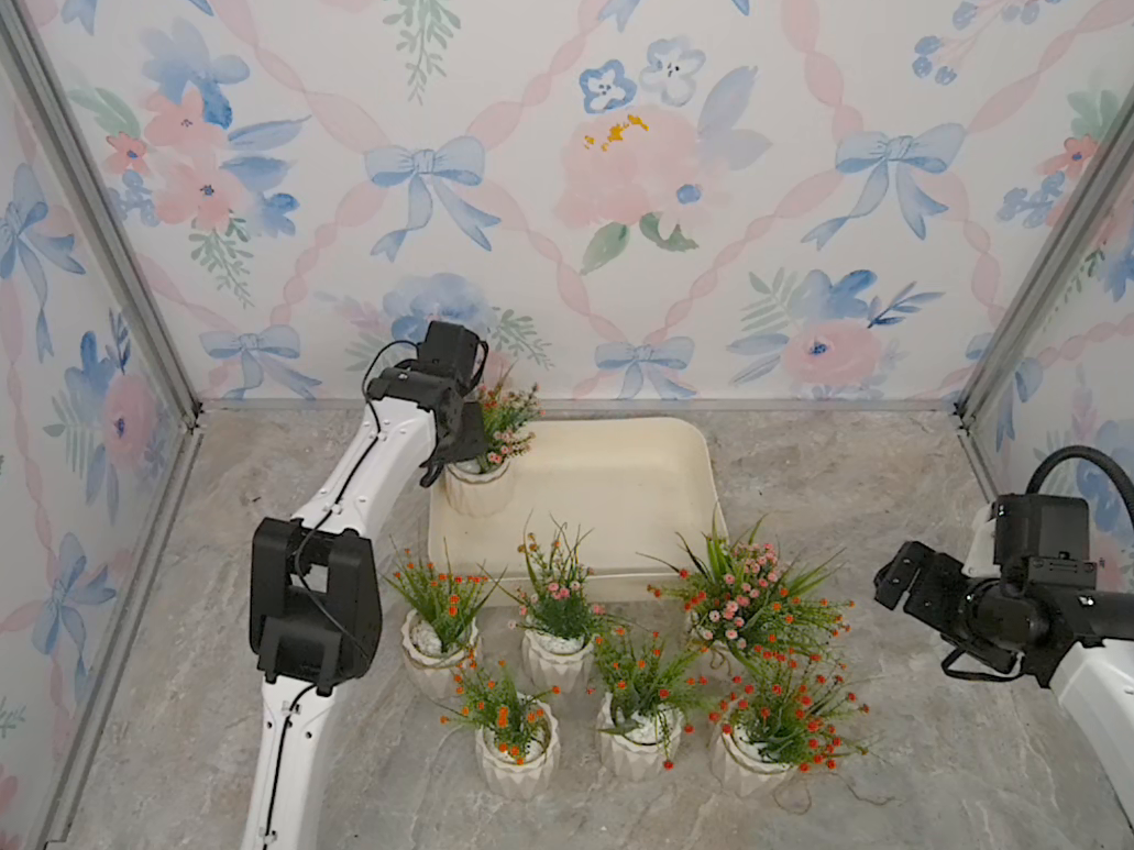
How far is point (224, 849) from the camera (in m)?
0.837
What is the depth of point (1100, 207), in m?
0.979
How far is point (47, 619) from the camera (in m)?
0.929
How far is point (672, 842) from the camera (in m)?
0.848
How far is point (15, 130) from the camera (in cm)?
87.5
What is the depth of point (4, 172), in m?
0.871
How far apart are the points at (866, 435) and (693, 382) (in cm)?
26.4
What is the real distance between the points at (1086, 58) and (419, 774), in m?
1.051
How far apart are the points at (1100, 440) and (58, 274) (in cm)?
125.9
